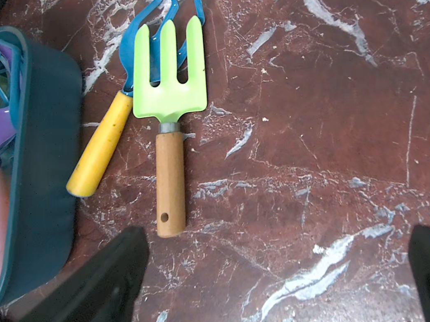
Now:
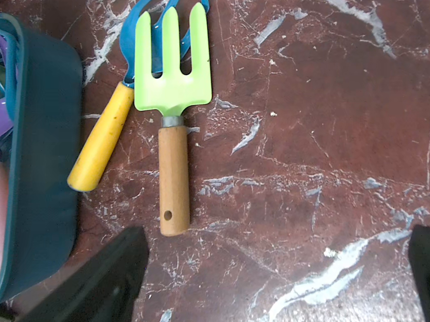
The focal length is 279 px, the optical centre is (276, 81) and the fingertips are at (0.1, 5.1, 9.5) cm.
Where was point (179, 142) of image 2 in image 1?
[176, 147]
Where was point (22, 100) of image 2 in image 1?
[25, 108]
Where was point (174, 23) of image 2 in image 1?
[172, 35]
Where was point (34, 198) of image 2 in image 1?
[33, 204]
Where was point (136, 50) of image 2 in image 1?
[135, 61]
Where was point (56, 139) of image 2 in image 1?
[56, 147]
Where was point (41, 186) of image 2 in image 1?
[40, 192]
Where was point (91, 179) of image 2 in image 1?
[89, 184]
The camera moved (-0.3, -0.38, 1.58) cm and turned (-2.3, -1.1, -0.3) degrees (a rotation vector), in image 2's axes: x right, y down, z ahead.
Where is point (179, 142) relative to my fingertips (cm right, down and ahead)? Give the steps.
In image 1: (176, 147)
Lens distortion: small
Without the rotation = (176, 147) rotated by (2.3, 1.1, 0.3) degrees = (183, 134)
Disparity in y = 134 - 142 = -8 px, too small to triangulate
Estimated depth ≈ 23.4 cm
Right of the camera ≈ -8.1 cm
Down from the camera ≈ 4.8 cm
Offset = (right, down, depth) - fingertips = (-8.1, 4.8, 23.4) - (0.1, 5.1, 9.5) = (-8.2, -0.3, 13.9) cm
Would closing now pinch that exact spot? no
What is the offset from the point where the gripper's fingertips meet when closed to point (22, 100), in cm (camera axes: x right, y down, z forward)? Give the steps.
In image 1: (25, 108)
Lens distortion: small
Without the rotation = (25, 108) rotated by (2.3, 1.1, 0.3) degrees = (35, 95)
Disparity in x = 35 - 22 = 13 px
Pixels from centre = 35 - 276 = -241 px
Depth = (focal length · move right - pixels from centre · move ahead) / disparity = (279 · (-0.3) - (-241) · 1.58) / 13 = (-83.7 - (-380.78)) / 13 = 297.08 / 13 = 22.9 cm
Right of the camera = (x - centre x) · depth / focal length = (22 - 276) · 22.9 / 279 = -20.8 cm
Down from the camera = (y - centre y) · depth / focal length = (100 - 81) · 22.9 / 279 = 1.6 cm
Offset = (right, down, depth) - fingertips = (-20.8, 1.6, 22.9) - (0.1, 5.1, 9.5) = (-20.9, -3.5, 13.4) cm
Would closing now pinch that exact spot? no
